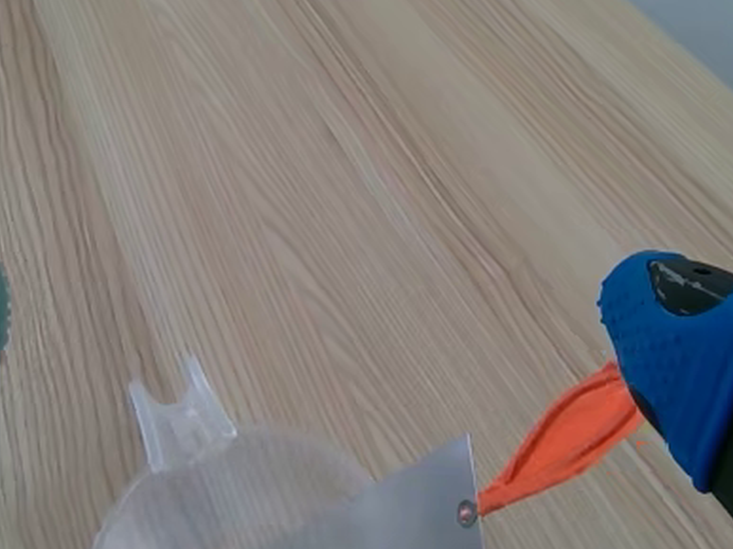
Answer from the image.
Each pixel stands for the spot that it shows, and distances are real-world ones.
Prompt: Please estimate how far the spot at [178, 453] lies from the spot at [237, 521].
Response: Roughly 5.3 centimeters

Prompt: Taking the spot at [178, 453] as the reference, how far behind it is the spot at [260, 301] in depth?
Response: Roughly 13.2 centimeters

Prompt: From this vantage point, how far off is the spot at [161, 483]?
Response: Roughly 25.2 centimeters

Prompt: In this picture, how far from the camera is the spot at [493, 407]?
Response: Roughly 35.5 centimeters

